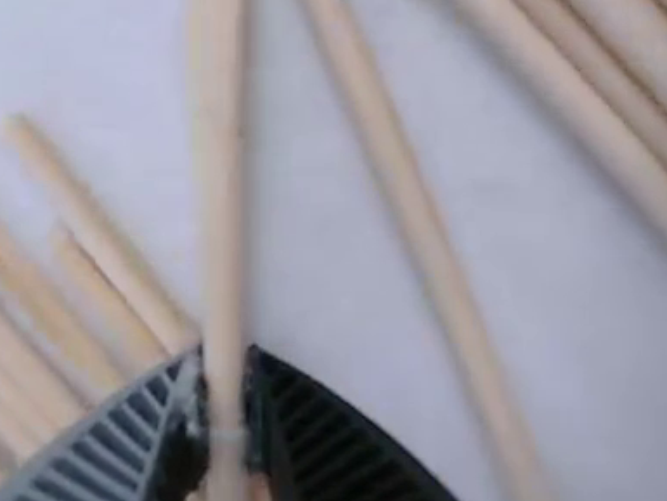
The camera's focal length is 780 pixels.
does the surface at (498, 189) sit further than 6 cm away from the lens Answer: yes
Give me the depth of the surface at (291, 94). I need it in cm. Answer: 12.0 cm
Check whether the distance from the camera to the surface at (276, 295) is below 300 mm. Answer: yes
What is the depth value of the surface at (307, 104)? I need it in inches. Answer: 4.7 in
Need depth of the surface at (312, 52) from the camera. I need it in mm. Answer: 118 mm
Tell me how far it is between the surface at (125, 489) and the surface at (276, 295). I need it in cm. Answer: 4.3 cm
